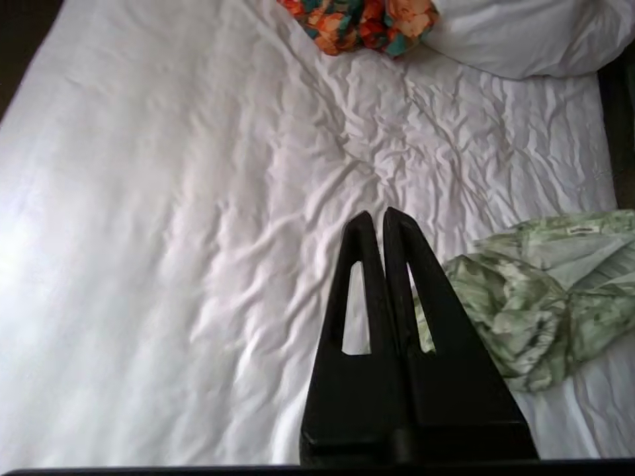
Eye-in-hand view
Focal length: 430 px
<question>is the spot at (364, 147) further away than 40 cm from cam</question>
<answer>yes</answer>
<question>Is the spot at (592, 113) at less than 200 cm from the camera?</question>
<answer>yes</answer>
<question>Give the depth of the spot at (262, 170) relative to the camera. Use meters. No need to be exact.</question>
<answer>0.68 m.</answer>
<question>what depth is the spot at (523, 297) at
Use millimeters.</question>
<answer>Estimated at 700 mm.</answer>
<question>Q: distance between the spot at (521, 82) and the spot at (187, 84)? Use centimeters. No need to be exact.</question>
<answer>About 76 cm apart.</answer>
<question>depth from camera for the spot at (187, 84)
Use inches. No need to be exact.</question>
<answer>It's roughly 27 in from the lens.</answer>
